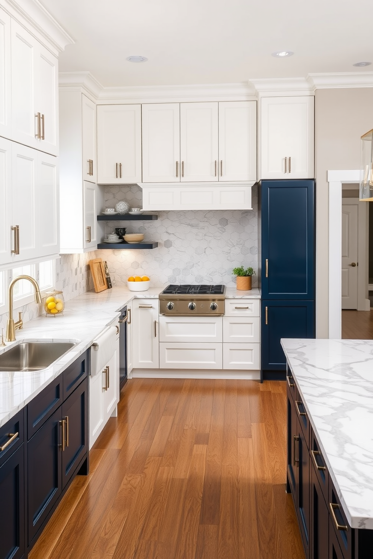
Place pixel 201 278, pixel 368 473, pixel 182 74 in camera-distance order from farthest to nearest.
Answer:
pixel 201 278 → pixel 182 74 → pixel 368 473

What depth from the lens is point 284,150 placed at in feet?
15.7

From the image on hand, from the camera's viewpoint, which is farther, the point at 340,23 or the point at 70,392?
the point at 340,23

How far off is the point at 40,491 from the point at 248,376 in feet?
10.0

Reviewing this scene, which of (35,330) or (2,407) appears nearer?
(2,407)

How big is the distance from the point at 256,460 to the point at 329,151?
2.86 metres

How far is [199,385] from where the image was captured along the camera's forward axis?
4891mm

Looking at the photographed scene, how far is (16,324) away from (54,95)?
1535 millimetres

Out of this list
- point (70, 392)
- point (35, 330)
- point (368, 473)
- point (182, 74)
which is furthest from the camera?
point (182, 74)

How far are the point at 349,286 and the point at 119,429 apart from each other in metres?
6.84

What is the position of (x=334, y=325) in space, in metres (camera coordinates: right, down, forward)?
(1.41, 0.43, 4.80)

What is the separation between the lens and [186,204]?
5.06m

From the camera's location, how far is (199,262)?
556 cm

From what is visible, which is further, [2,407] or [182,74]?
[182,74]

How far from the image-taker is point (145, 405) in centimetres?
431

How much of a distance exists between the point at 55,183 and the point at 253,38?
1764 millimetres

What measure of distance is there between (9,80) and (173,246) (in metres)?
3.08

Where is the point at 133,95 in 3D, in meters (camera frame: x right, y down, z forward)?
(-0.52, -1.82, 4.98)

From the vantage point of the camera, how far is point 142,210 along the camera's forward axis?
525 cm

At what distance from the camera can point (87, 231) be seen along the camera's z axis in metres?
4.75

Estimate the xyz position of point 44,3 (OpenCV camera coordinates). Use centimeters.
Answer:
(-85, -165, 303)

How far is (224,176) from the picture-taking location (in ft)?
16.3

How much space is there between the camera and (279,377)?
16.5 feet
